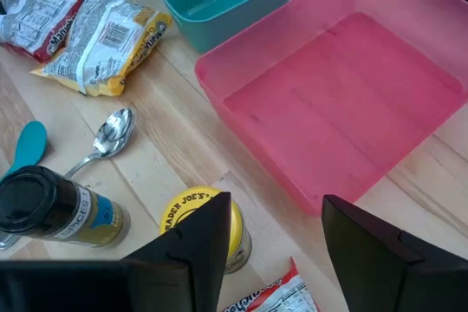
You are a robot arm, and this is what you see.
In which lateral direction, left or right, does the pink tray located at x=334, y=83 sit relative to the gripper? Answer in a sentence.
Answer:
With the gripper as reference, the pink tray sits to the right.
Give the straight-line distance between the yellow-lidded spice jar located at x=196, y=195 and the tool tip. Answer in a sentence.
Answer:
The gap from the gripper tips to the yellow-lidded spice jar located at x=196, y=195 is around 7.3 cm.
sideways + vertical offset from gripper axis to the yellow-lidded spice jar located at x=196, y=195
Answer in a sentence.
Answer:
It's 4.4 cm left and 2.4 cm down in the gripper's frame.
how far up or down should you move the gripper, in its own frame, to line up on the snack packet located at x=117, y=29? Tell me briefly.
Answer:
Move the gripper 8.0 cm up.
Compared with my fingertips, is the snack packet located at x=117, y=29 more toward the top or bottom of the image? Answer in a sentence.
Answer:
The snack packet located at x=117, y=29 is nearer the top of the image than the fingertips.
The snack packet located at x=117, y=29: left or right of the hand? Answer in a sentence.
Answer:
For alignment with the snack packet located at x=117, y=29, the direction of travel is left.
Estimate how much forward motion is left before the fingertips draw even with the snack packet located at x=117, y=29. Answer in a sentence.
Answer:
The snack packet located at x=117, y=29 lies ahead of the gripper tips, along the gripper axis, by 24.9 cm.
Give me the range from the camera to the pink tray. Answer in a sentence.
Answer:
From the viewpoint of this photo, the pink tray is 32.4 cm away.
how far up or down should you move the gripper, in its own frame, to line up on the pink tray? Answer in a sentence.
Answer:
According to the wrist camera, the pink tray sits relative to the claw's center line at 2.2 cm up.
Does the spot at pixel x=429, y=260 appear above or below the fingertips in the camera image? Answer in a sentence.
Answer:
In the camera image, the spot at pixel x=429, y=260 is below the fingertips.
